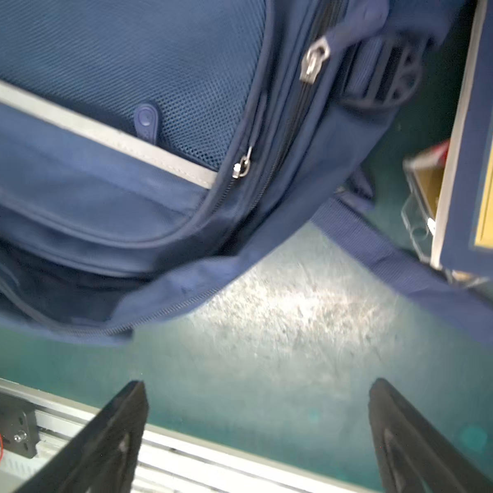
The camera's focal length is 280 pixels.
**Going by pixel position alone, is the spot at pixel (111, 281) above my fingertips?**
Yes.

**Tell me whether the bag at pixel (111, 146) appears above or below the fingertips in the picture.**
Above.

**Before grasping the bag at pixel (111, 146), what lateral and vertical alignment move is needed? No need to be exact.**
7 centimetres left, then 6 centimetres up.

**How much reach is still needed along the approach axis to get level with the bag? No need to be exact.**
Roughly 8 centimetres.

